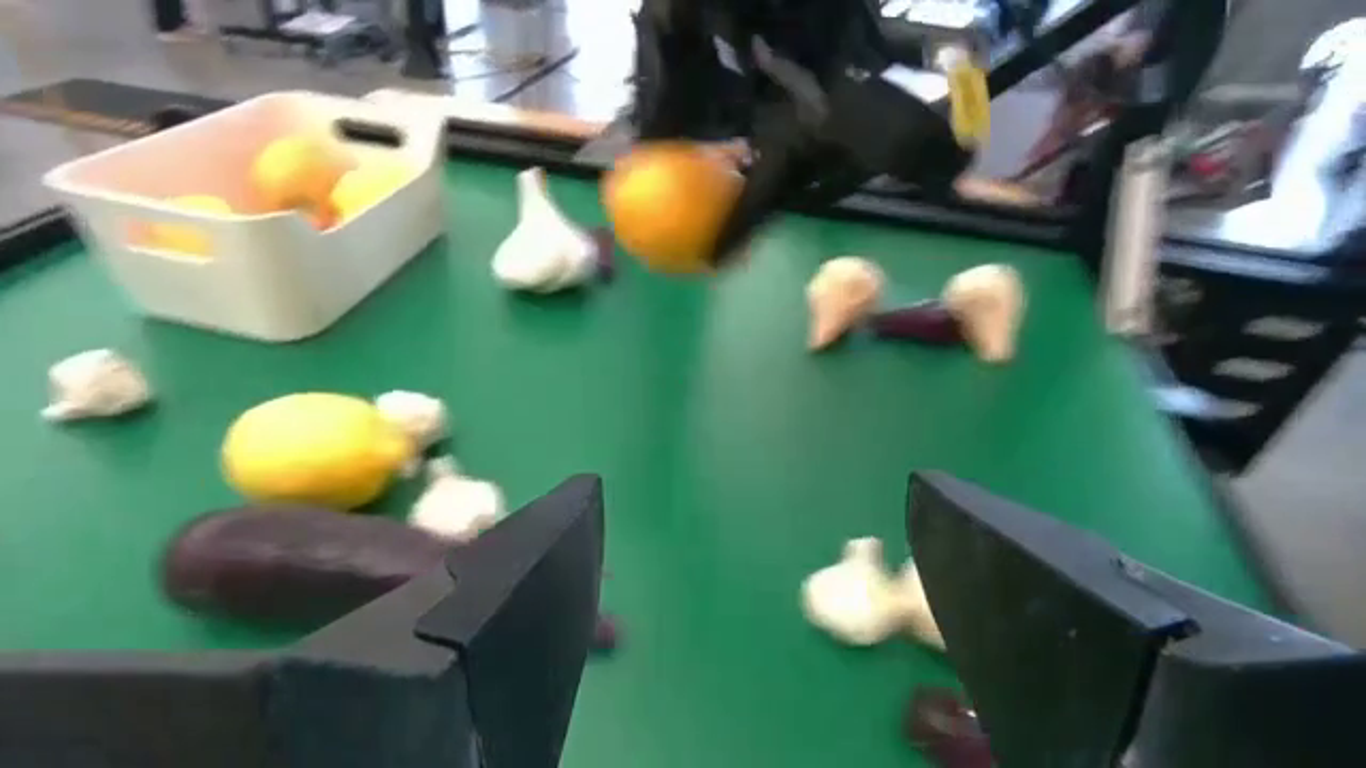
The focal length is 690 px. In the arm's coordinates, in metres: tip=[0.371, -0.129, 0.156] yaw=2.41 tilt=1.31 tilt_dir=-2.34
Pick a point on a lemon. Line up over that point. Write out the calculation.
Lemon: at (314, 451)
Going straight down, the gripper lands: below the picture
Error right in the picture: about -0.152 m
Error up in the picture: about 0.144 m
Picture right, in the arm's axes = (cos(yaw), sin(yaw)) = (cos(2.41), sin(2.41)) = (-0.744, 0.668)
Picture up, in the arm's axes = (-sin(yaw), cos(yaw)) = (-0.668, -0.744)
Move = error right * picture right + error up * picture up = -0.152 * (-0.744, 0.668) + 0.144 * (-0.668, -0.744) = (0.017, -0.209) m
Goal = tip + move = (0.371, -0.129) + (0.017, -0.209) = (0.388, -0.338) m
Distance to move = sqrt(0.017^2 + (-0.209)^2) = 0.210 m
Lined up to begin with (within 0.02 m)? 0.210 >= 0.02, so no
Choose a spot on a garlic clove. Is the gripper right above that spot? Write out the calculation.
Garlic clove: at (985, 291)
Going straight down, the gripper lands: below the picture
Error right in the picture: about 0.201 m
Error up in the picture: about 0.333 m
Picture right, in the arm's axes = (cos(yaw), sin(yaw)) = (cos(2.41), sin(2.41)) = (-0.744, 0.668)
Picture up, in the arm's axes = (-sin(yaw), cos(yaw)) = (-0.668, -0.744)
Move = error right * picture right + error up * picture up = 0.201 * (-0.744, 0.668) + 0.333 * (-0.668, -0.744) = (-0.372, -0.113) m
Goal = tip + move = (0.371, -0.129) + (-0.372, -0.113) = (-0.001, -0.242) m
Distance to move = sqrt((-0.372)^2 + (-0.113)^2) = 0.389 m
Lined up (within 0.02 m)? 0.389 >= 0.02, so no
